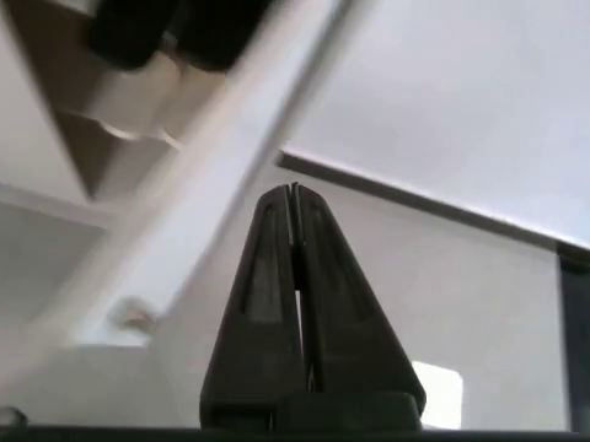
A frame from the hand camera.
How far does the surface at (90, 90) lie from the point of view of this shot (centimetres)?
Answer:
approx. 60.2 centimetres
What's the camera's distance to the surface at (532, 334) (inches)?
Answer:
approx. 44.8 inches
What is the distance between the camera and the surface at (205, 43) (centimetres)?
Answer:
approx. 40.7 centimetres
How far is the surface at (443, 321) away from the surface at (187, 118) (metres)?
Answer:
approx. 0.832 metres
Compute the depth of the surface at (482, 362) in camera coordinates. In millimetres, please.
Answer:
approx. 1081 millimetres
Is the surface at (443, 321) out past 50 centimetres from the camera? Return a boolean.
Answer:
true
